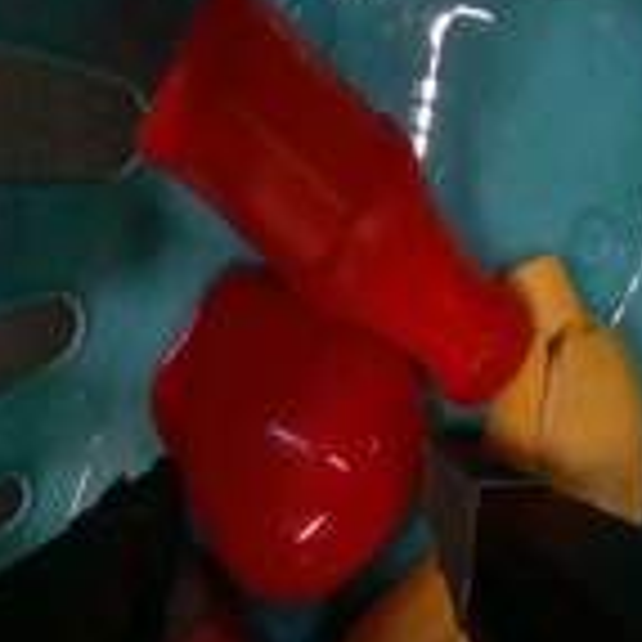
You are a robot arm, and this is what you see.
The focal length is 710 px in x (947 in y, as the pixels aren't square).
measured depth of pixel x=621, y=469: 0.140 metres
measured depth of pixel x=370, y=258: 0.121 metres
measured depth of pixel x=343, y=442: 0.127 metres
measured depth of pixel x=500, y=532: 0.110 metres
measured depth of pixel x=343, y=603: 0.164 metres
measured depth of pixel x=496, y=253: 0.151 metres
sensor-to-pixel x=424, y=603 distance: 0.149 metres
pixel x=500, y=532 distance from pixel x=424, y=603: 0.045 metres
